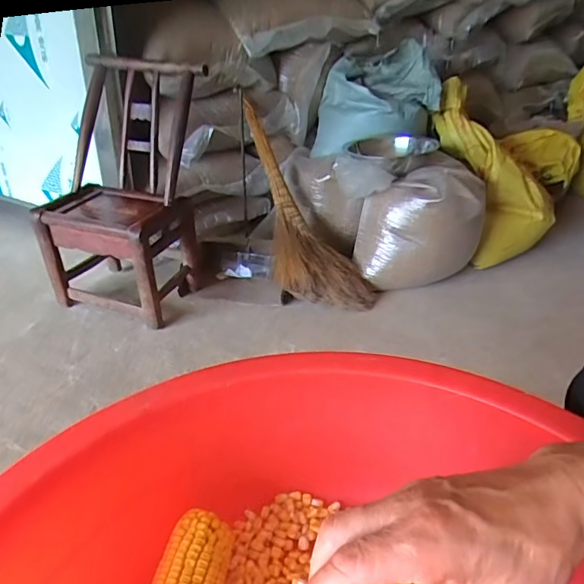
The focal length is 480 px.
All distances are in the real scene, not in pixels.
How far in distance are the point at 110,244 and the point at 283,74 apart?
2.671 ft

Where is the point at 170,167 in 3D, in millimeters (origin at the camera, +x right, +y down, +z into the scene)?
(-317, -325, 1254)

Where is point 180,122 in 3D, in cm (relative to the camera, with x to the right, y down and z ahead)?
(-29.0, -44.0, 125.0)

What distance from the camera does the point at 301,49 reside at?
1512mm

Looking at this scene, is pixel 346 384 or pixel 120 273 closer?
pixel 346 384

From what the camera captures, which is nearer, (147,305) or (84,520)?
(84,520)

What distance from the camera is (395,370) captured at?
423mm

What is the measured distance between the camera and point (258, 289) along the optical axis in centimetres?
145.8

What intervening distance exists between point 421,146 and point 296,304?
675 mm

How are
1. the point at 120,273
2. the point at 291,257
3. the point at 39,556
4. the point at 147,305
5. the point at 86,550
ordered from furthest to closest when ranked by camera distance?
the point at 120,273 > the point at 291,257 > the point at 147,305 > the point at 86,550 > the point at 39,556

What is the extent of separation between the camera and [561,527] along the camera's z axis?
23.2cm

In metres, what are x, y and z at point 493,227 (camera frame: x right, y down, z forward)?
(0.655, -0.210, 1.567)

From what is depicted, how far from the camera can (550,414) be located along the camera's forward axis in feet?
1.223

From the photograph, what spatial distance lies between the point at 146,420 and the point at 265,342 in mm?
931

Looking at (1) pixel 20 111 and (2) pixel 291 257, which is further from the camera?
(1) pixel 20 111

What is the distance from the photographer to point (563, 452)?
270 millimetres

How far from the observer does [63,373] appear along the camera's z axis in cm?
112.2

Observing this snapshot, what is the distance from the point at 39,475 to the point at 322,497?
0.249 m

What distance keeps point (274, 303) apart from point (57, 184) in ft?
2.915

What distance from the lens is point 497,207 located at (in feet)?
5.112

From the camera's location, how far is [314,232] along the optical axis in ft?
5.045

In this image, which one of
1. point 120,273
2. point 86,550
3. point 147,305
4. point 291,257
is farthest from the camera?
point 120,273

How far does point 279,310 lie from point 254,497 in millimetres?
953
